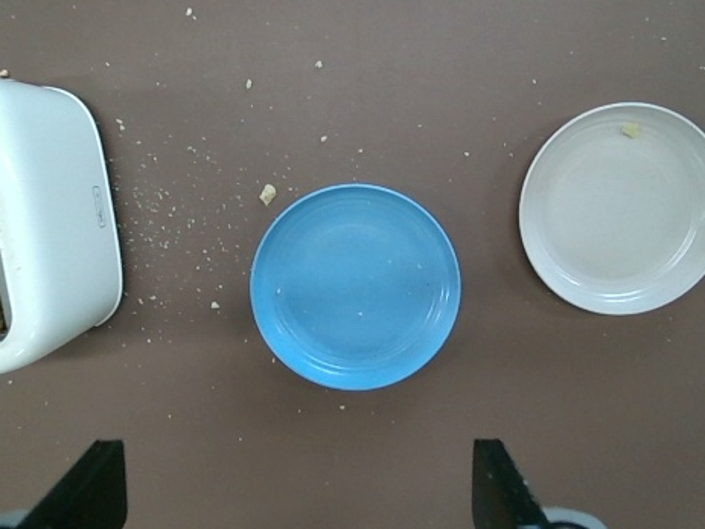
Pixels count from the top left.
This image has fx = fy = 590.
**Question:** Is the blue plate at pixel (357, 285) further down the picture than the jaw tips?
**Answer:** No.

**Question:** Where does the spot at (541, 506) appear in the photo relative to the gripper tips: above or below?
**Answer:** Below.

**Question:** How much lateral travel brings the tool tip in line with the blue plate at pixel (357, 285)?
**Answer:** Right 2.7 cm.

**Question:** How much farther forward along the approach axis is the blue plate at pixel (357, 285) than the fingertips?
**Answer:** 40.6 cm.

